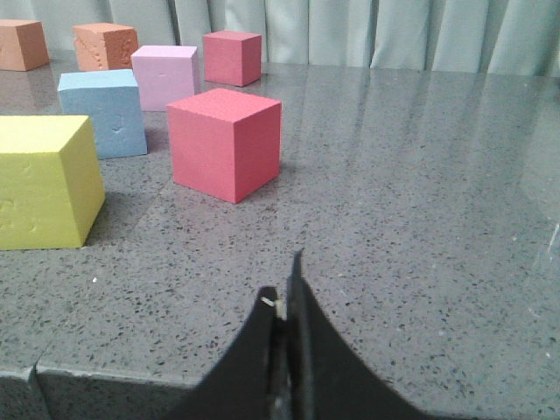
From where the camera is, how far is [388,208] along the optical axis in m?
0.31

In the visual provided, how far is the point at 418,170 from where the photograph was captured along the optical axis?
370 millimetres

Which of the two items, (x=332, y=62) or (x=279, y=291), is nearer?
(x=279, y=291)

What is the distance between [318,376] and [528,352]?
171 millimetres

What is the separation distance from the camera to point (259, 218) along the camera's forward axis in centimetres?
29.3

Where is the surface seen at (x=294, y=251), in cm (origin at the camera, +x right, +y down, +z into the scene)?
(1.1, 3.1, 26.2)

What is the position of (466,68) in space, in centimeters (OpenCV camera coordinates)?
(31.0, -21.5, 71.1)

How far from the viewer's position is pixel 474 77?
2.245 ft

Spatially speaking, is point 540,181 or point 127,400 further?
point 540,181

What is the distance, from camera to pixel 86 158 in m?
0.27

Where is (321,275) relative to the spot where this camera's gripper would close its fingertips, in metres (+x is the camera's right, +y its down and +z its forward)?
(0.022, 0.010, 0.126)

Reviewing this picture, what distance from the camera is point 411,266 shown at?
0.828 ft

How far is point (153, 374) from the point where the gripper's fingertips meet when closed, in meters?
0.10

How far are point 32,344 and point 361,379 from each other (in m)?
0.18

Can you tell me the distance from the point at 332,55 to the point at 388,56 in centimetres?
9.1

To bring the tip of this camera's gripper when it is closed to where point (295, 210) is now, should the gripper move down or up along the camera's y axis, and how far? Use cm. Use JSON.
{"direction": "up", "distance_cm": 2.4}

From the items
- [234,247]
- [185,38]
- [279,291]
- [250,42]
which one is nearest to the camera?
[279,291]

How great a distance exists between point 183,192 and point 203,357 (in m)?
0.16

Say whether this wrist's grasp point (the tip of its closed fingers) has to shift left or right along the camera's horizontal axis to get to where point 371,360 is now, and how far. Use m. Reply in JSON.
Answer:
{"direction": "right", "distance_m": 0.039}

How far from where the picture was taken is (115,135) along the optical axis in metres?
0.36

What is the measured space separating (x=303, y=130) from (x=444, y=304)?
264 millimetres

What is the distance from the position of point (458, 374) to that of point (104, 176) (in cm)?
28.0

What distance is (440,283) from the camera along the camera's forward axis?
0.24 metres

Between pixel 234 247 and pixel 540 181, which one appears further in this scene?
pixel 540 181

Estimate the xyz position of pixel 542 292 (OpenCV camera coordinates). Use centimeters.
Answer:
(14.4, 5.0, 23.6)

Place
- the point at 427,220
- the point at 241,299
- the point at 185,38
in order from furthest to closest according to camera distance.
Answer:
the point at 185,38, the point at 427,220, the point at 241,299

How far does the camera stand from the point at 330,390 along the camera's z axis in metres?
0.07
